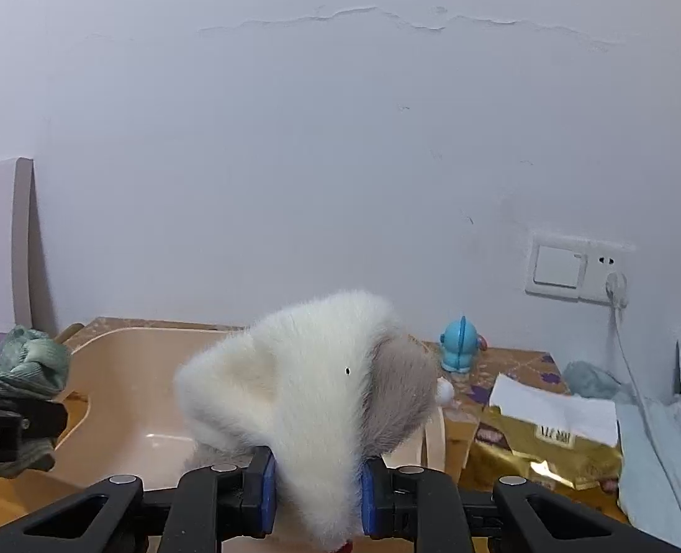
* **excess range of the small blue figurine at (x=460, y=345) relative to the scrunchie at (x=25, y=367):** 38.4cm
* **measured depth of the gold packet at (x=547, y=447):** 33.3cm
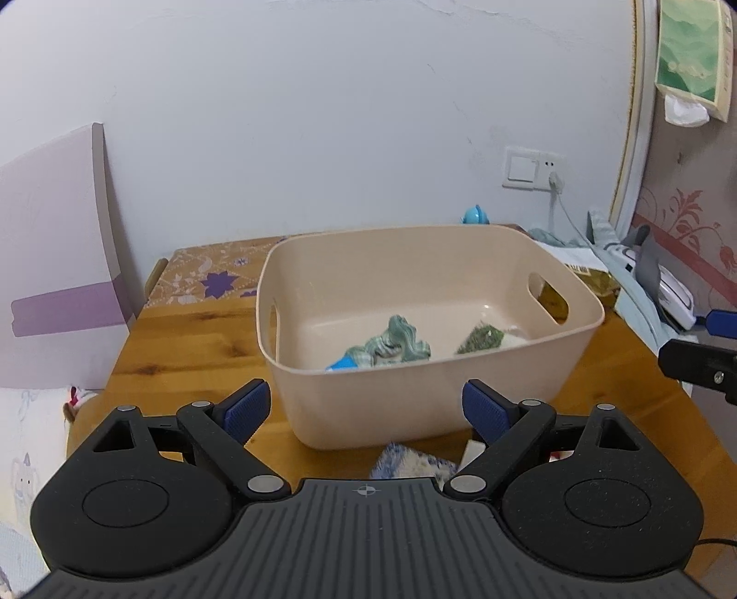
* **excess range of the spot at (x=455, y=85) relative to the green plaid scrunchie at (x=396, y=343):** 18.9cm
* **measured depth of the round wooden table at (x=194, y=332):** 41.3cm
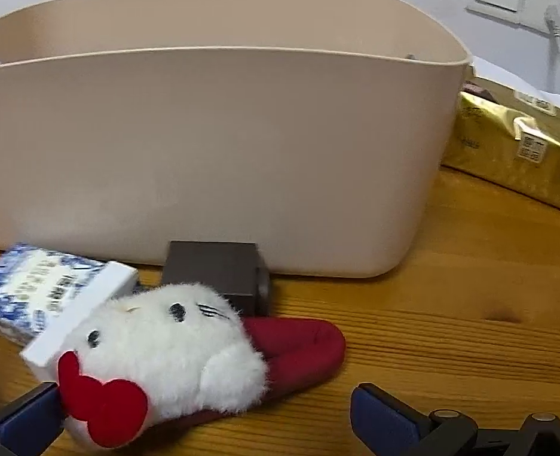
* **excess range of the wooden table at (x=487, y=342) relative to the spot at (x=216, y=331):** 6.6cm
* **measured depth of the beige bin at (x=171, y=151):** 16.8cm
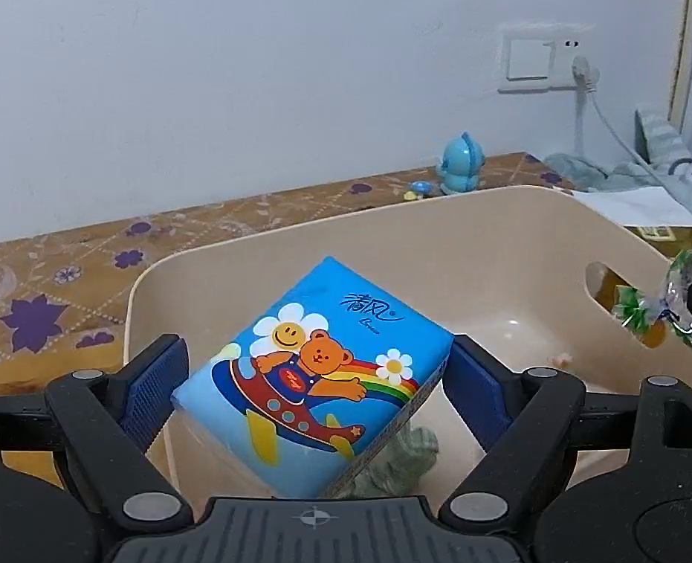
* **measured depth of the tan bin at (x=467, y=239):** 38.4cm
